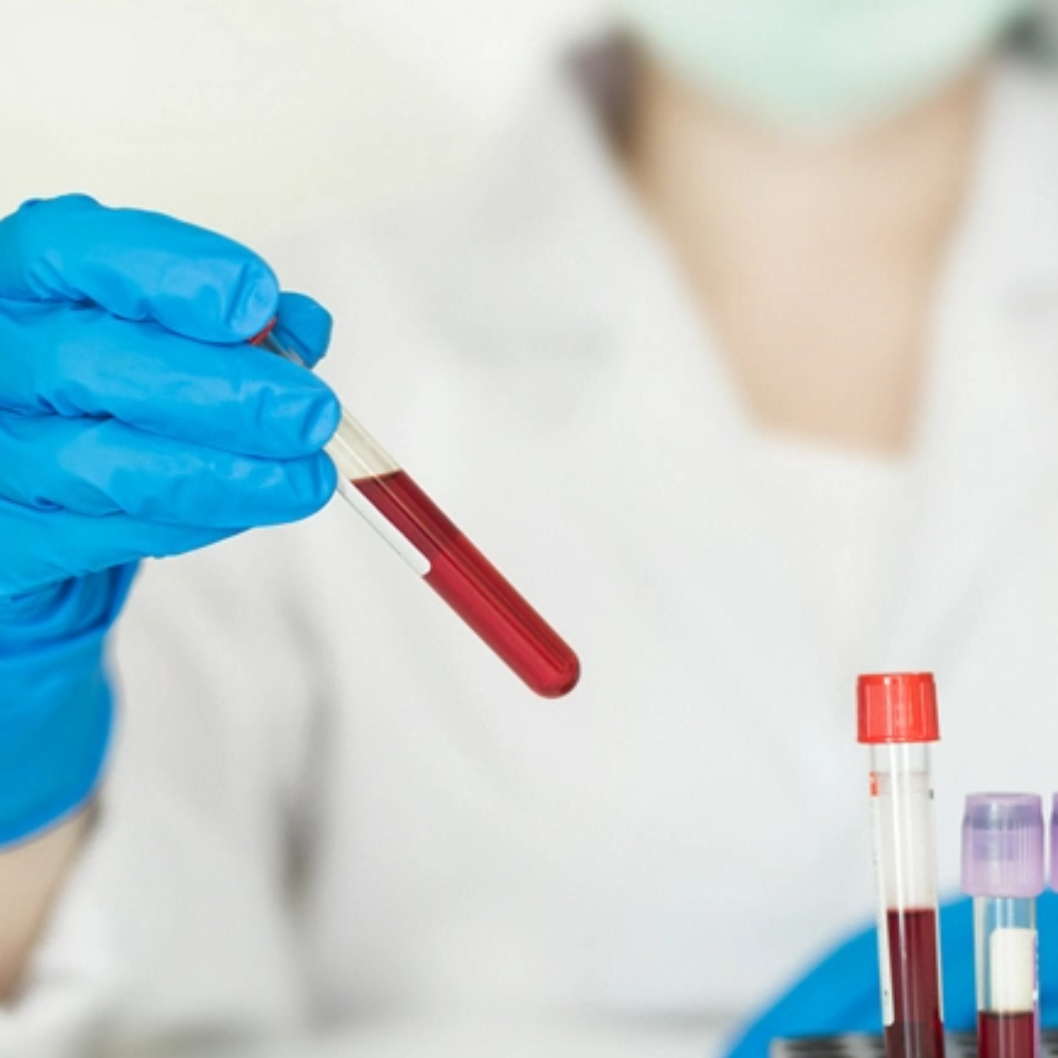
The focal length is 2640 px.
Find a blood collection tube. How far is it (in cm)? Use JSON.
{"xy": [443, 553], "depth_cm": 55.5}
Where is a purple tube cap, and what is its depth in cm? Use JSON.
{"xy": [1003, 846], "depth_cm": 53.8}
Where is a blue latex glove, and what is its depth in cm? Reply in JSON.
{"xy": [67, 499], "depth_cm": 58.9}
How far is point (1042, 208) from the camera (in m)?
0.744
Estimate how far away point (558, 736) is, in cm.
72.0
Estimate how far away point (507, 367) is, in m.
0.740
